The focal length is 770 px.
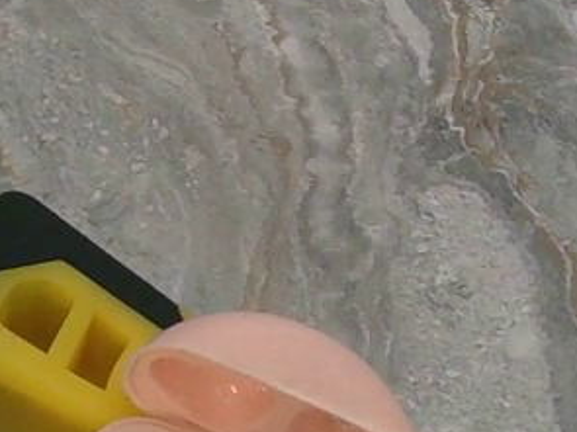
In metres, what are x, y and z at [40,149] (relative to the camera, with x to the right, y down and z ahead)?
(-0.096, -0.026, 0.295)

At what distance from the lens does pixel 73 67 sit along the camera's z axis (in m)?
0.309

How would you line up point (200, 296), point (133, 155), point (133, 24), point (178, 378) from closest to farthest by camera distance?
point (178, 378)
point (200, 296)
point (133, 155)
point (133, 24)

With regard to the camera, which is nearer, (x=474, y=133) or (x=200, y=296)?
(x=200, y=296)

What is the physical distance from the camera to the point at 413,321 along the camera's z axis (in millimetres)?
267

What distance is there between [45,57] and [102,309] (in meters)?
0.215

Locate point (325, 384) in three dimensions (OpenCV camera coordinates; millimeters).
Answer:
(5, 24, 111)

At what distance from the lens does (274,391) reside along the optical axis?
0.359 ft

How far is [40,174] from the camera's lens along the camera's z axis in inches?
11.41

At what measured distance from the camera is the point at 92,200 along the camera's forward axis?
286 mm

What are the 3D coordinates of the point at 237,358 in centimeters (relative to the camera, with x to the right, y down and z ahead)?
(-0.7, 2.0, 10.9)

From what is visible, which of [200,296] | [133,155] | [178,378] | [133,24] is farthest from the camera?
[133,24]

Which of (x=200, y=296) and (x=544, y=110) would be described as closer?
(x=200, y=296)

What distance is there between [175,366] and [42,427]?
0.027m

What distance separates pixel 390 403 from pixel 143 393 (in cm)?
3.7

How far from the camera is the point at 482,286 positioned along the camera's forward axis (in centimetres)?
27.1

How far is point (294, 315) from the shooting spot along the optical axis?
0.268m

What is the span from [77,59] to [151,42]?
0.031 metres

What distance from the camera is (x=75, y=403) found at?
0.115 meters

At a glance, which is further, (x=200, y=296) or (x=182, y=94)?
(x=182, y=94)

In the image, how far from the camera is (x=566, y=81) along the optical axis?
30.5cm

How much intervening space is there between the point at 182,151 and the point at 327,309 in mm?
83

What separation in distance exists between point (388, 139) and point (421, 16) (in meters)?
0.061
